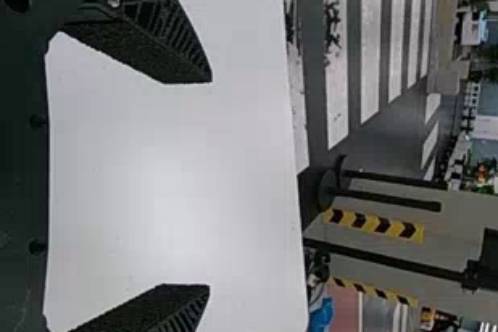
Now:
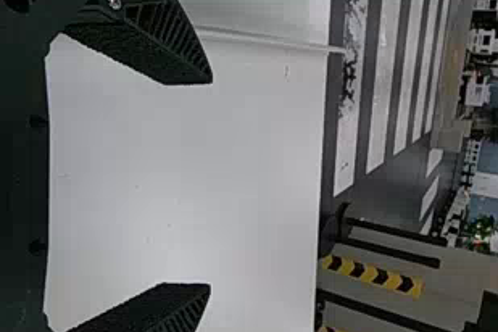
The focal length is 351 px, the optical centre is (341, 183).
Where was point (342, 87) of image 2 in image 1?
[326, 32]
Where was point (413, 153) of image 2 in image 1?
[409, 100]
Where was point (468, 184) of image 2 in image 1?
[469, 128]
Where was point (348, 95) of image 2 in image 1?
[334, 41]
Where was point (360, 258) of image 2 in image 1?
[360, 209]
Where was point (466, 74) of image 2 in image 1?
[461, 11]
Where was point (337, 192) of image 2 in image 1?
[332, 144]
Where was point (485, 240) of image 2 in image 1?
[489, 183]
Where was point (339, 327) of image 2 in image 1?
[346, 277]
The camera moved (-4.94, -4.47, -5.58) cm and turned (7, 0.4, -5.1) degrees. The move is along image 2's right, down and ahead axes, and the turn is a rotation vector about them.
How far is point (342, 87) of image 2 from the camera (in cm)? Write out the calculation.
Match in image 1: (326, 32)
Lens distortion: small
Corrected for the turn = (326, 32) rotated by (-7, -0.4, 5.1) degrees = (335, 80)
Shift in x = 335 - 342 = -7 px, too small to triangulate
Depth ≈ 254.8 cm
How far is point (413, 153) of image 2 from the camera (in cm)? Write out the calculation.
Match in image 1: (409, 100)
Lens distortion: small
Corrected for the turn = (409, 100) rotated by (-7, -0.4, 5.1) degrees = (410, 150)
Shift in x = 410 - 413 = -3 px, too small to triangulate
Depth ≈ 536.7 cm
